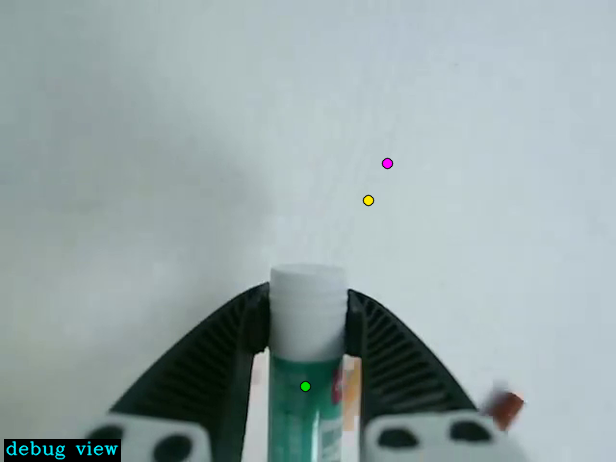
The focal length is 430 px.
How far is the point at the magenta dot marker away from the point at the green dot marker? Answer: 10.5 cm
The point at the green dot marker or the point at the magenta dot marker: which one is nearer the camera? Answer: the point at the green dot marker
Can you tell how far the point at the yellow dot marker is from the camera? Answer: 18.8 cm
